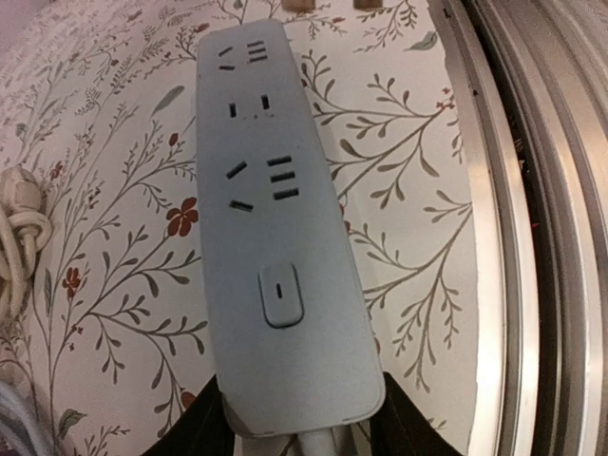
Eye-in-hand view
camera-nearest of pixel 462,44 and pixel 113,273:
pixel 113,273
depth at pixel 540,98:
126 mm
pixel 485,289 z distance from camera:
109 mm
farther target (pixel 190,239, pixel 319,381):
pixel 190,239
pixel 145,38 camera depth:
214 mm
